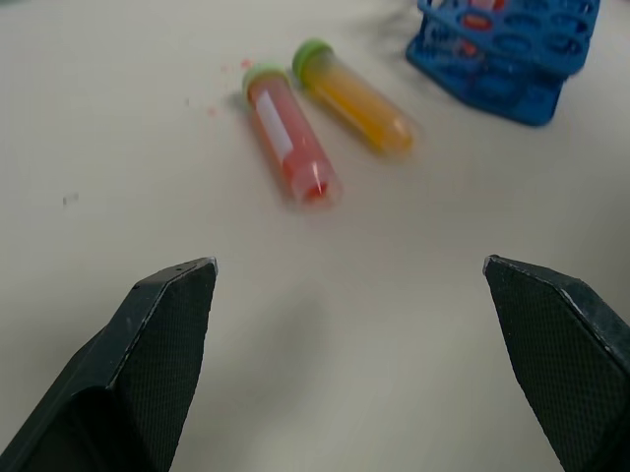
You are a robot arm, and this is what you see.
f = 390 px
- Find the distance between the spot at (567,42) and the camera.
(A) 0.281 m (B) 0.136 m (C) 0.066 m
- A
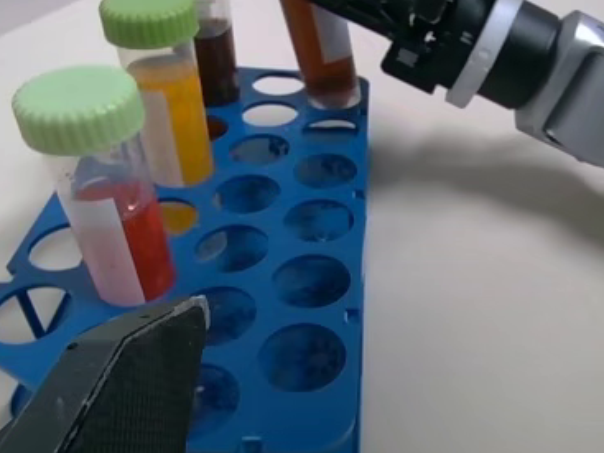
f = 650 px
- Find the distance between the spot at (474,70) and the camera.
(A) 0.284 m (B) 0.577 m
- A
